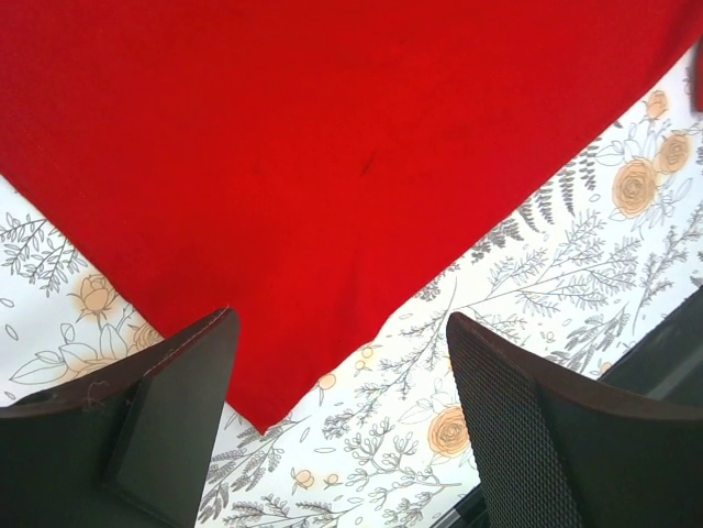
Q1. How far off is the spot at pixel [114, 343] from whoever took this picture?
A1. It's about 22.4 centimetres away.

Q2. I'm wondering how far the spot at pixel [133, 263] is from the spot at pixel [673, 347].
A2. 40.7 centimetres

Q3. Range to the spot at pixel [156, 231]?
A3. The depth is 21.8 centimetres.

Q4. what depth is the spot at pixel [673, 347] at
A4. It's 35.0 centimetres away.

